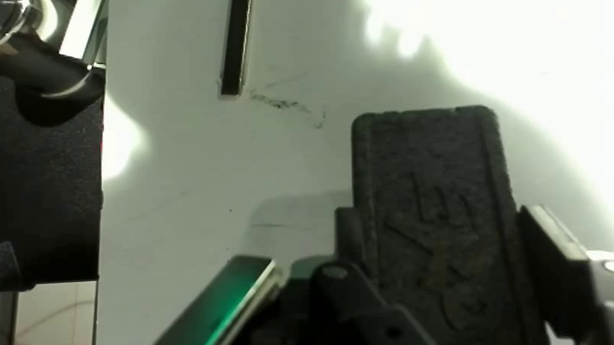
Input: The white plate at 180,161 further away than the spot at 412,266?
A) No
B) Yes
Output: B
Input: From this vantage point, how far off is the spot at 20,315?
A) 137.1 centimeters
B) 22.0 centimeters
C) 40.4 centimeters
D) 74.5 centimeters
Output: A
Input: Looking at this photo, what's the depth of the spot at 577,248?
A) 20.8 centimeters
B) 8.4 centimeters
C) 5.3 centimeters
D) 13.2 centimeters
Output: D
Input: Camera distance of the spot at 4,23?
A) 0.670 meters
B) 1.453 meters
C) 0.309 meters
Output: C
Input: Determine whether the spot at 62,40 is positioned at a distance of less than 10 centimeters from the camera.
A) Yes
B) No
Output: B
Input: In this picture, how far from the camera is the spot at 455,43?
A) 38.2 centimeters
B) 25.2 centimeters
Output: B
